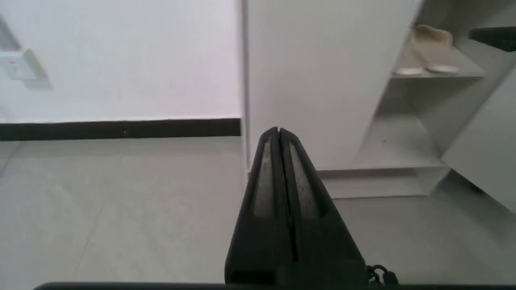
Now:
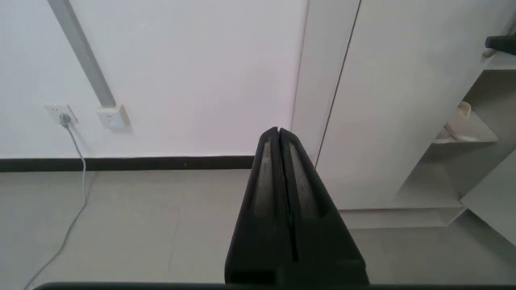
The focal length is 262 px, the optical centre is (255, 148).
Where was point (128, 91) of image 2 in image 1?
[32, 29]
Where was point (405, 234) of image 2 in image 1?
[379, 204]
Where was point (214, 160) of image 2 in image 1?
[156, 125]
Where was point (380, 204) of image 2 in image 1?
[341, 161]
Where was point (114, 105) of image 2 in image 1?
[17, 49]
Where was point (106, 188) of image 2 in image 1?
[27, 158]
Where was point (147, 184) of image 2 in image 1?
[77, 154]
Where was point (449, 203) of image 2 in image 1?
[428, 161]
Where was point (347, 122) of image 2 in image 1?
[266, 19]
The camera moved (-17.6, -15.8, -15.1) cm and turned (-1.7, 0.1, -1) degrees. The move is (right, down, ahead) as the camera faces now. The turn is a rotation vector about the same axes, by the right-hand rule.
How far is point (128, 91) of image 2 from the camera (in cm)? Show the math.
In image 1: (32, 29)
Lens distortion: small
Without the rotation = (32, 29) rotated by (1.7, -0.1, 1) degrees = (30, 15)
Shift in x = 30 - 128 = -98 px
Pixels from centre = 30 - 255 = -225 px
Depth = (focal length * move right - pixels from centre * move ahead) / shift = (262 * (-17.6) - (-225) * (-15.1)) / (-98) = (-4611.2 - 3397.5) / (-98) = -8008.7 / (-98) = 81.7 cm
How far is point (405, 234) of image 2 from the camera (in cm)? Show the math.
In image 1: (379, 204)
Lens distortion: small
Without the rotation = (379, 204) rotated by (1.7, -0.1, 1) degrees = (377, 198)
Shift in y = 198 - 234 = -36 px
Pixels from centre = 198 - 148 = 50 px
Depth = (focal length * move down - pixels from centre * move ahead) / shift = (262 * (-15.8) - 50 * (-15.1)) / (-36) = (-4139.6 - (-755)) / (-36) = -3384.6 / (-36) = 94.0 cm
